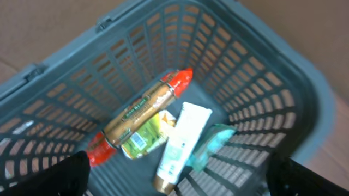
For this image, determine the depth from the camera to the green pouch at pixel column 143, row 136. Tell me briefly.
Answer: 391 mm.
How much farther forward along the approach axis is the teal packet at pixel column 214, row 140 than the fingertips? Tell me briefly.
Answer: About 234 mm, forward only.
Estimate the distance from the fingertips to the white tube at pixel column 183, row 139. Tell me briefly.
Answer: Roughly 319 mm.
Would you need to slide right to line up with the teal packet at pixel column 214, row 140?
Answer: yes
